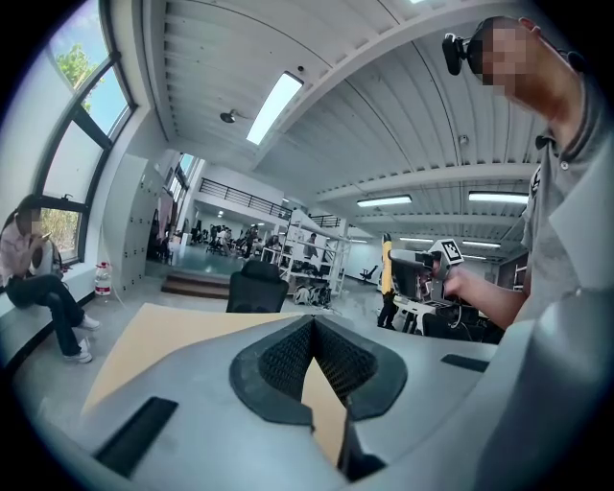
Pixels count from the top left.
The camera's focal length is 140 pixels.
- For this image, determine the depth of the knife seen at (388, 268). Report lengths in meters.
- 0.29 m
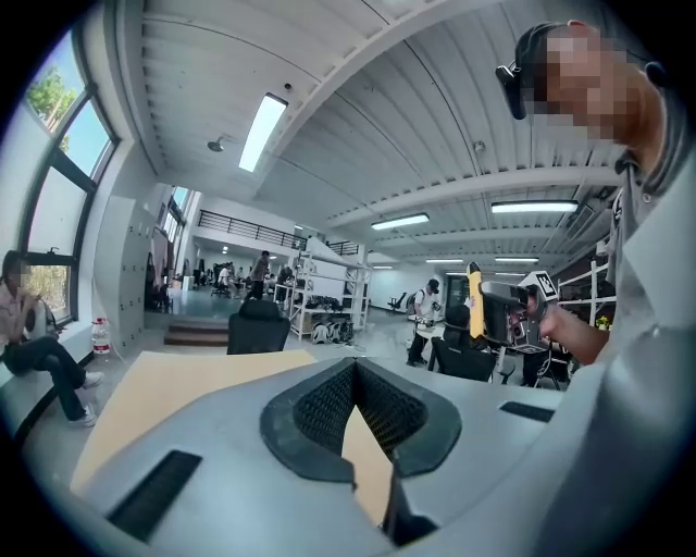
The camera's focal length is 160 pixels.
- For this image, determine the depth of the knife seen at (474, 302). Report lengths in meters.
- 0.26 m
